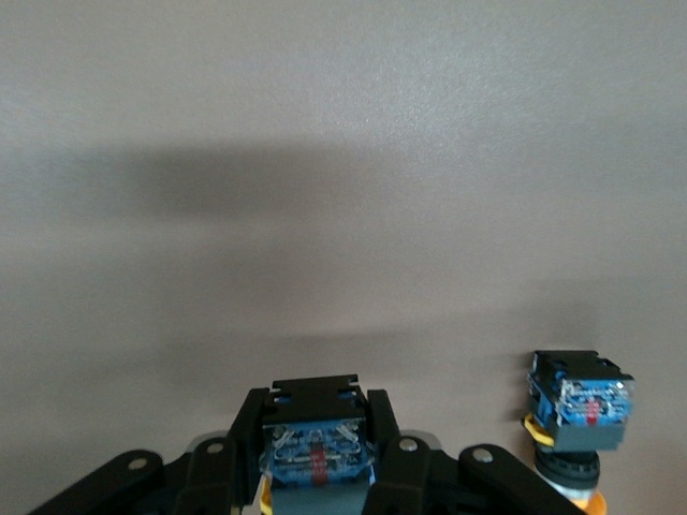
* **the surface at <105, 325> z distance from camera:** 19 cm.
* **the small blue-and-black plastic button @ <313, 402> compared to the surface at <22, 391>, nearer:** The small blue-and-black plastic button @ <313, 402>.
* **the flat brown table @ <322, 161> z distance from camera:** 18 cm.
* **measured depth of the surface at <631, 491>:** 23 cm.
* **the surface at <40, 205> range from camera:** 18 cm.
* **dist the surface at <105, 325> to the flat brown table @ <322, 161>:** 13 cm.
